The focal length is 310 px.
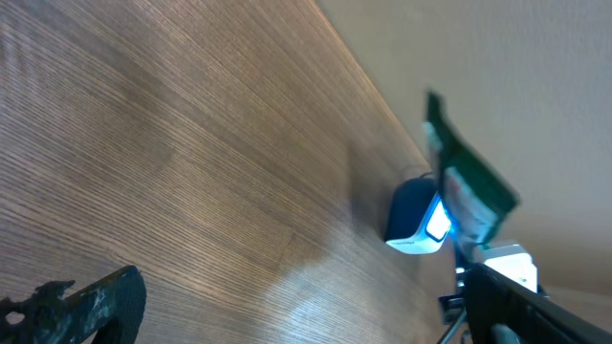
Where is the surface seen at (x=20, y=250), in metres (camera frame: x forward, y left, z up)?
(0.200, 0.186, -0.051)

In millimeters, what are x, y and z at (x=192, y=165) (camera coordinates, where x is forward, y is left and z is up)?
(284, 104, 7)

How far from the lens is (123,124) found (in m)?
0.246

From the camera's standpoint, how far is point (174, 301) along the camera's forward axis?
26.5 centimetres

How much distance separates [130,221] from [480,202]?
290mm

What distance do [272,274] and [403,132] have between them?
36.1cm

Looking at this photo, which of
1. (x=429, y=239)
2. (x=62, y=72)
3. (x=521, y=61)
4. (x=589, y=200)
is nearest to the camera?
(x=62, y=72)

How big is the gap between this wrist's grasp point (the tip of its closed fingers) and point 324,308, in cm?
33.1

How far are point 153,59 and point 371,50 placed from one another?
0.306m

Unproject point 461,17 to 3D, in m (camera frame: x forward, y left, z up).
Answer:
(0.366, -0.184, 0.185)

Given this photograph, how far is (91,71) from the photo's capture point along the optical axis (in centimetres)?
23.3

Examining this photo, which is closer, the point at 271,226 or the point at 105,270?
the point at 105,270

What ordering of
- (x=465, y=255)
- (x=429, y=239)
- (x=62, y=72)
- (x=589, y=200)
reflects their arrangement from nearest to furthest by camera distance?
(x=62, y=72), (x=465, y=255), (x=429, y=239), (x=589, y=200)

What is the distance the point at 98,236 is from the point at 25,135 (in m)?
0.083

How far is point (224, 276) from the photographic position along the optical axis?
0.982 feet

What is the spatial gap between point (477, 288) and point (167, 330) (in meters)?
0.263

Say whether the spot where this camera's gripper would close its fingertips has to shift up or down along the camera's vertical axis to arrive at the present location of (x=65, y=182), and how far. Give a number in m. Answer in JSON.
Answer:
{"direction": "up", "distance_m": 0.027}

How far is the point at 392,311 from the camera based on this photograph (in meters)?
0.506

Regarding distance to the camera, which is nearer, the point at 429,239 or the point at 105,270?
the point at 105,270

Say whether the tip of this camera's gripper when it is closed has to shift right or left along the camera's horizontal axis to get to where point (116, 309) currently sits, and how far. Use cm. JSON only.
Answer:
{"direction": "left", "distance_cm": 4.8}

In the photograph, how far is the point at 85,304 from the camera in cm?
7.1

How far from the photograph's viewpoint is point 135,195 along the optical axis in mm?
249

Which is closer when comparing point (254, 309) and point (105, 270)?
point (105, 270)

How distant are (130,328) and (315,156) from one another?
0.325 meters

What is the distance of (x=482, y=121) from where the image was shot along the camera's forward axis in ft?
1.618

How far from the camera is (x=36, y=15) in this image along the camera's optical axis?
0.213 m

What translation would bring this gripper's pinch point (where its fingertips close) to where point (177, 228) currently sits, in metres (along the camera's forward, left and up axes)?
(0.176, 0.112, -0.015)
